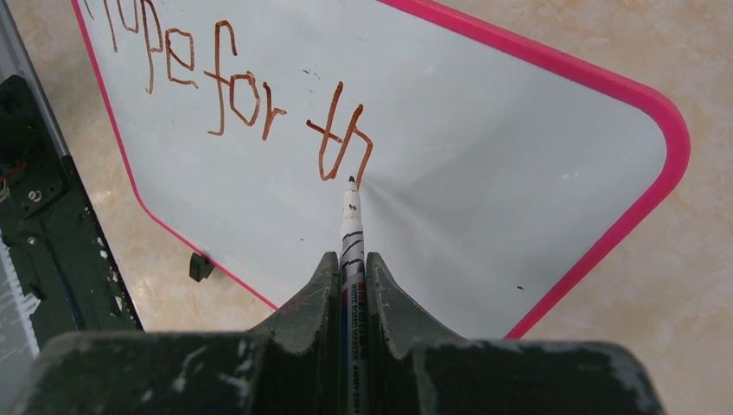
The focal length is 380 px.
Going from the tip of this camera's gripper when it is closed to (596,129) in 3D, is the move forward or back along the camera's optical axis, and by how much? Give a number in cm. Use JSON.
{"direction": "back", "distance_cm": 2.5}

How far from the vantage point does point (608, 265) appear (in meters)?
0.31

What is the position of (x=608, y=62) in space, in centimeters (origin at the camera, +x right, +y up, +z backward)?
(22.1, 13.5, -33.8)

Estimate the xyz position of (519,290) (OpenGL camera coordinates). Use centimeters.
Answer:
(7.4, -3.8, -17.9)

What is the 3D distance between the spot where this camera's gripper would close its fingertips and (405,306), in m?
0.06

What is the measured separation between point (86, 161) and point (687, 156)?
562 mm

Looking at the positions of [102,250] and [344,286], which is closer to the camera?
[344,286]

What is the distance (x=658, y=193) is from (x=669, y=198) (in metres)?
0.24

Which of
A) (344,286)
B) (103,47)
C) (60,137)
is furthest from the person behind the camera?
(60,137)

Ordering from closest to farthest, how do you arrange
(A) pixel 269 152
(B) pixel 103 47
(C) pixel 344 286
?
1. (C) pixel 344 286
2. (A) pixel 269 152
3. (B) pixel 103 47

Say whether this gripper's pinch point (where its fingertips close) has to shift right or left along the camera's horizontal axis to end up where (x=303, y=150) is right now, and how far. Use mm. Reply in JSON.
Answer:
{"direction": "left", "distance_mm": 31}

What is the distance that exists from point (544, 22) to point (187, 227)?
0.40m

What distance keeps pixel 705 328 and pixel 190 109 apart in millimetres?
414

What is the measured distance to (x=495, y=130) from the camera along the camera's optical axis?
14.4 cm

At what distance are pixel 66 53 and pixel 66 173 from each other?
0.566 ft

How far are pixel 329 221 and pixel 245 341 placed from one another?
196 millimetres

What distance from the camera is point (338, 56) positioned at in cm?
16.4

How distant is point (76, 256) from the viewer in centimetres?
43.0

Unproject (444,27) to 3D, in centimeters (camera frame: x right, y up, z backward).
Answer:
(2.8, 6.6, -13.3)

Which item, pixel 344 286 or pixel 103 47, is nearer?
pixel 344 286

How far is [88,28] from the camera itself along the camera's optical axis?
257 mm

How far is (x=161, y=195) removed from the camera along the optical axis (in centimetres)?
34.5

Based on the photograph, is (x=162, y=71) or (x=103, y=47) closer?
(x=162, y=71)

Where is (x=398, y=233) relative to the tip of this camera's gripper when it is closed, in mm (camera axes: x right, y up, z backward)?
(21, 8, -54)

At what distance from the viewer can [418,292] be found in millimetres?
219

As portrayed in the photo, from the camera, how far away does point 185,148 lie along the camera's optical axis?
0.28m

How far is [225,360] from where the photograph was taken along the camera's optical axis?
1.27 inches
